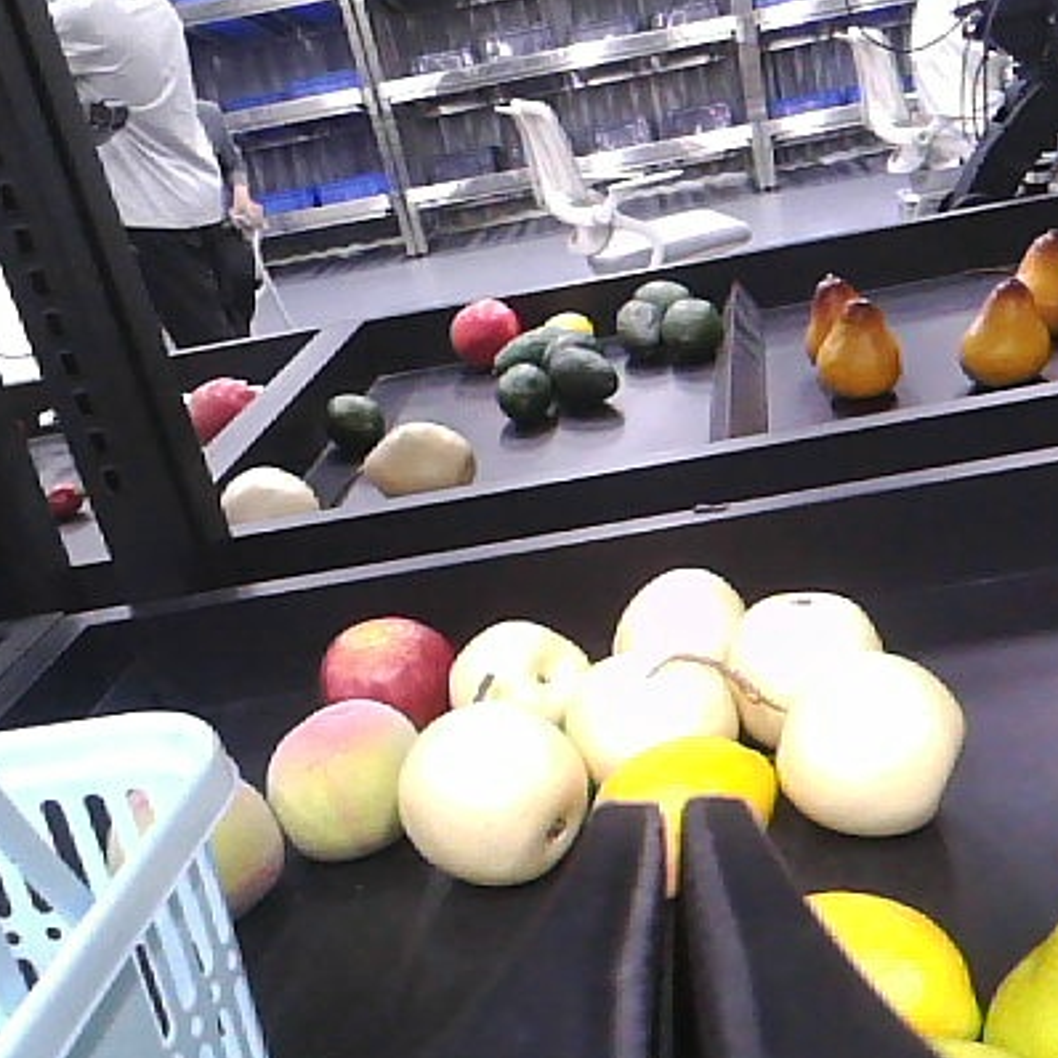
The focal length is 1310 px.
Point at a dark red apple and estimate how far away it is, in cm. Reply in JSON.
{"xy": [487, 322], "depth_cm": 149.3}
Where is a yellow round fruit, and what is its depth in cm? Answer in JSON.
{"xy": [907, 955], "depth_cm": 43.8}
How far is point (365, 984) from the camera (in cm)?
56.5
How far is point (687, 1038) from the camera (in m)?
0.103
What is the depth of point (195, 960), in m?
0.439
